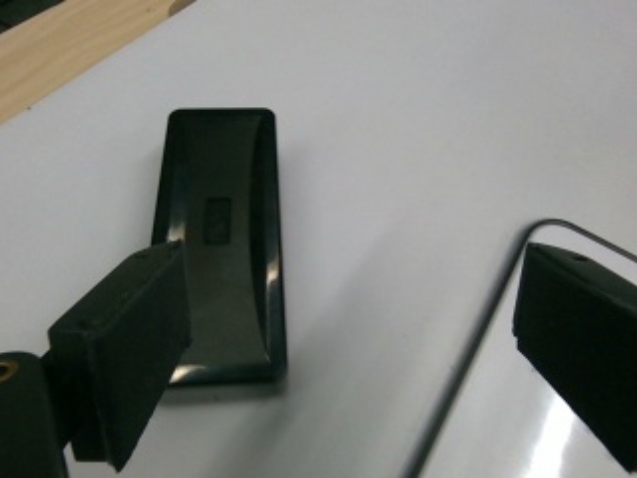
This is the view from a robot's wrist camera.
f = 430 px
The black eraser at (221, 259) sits 0.163 metres from the camera.
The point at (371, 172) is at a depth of 0.227 metres.
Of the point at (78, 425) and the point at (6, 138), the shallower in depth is the point at (78, 425).
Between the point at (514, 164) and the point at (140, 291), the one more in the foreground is the point at (140, 291).
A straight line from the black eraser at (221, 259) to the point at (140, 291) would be 0.088 metres long.
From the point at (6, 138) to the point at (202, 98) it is 0.103 metres.
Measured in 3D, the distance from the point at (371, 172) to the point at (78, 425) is 0.185 metres.
